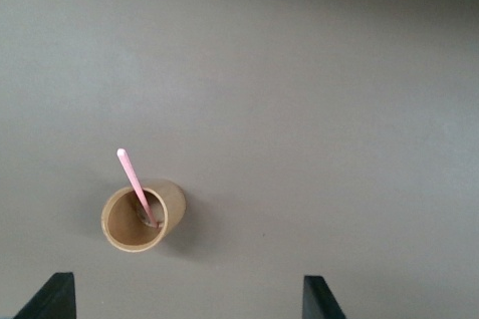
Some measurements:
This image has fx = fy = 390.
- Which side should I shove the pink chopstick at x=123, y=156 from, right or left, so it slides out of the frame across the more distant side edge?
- left
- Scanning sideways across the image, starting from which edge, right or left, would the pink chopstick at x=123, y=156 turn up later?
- right
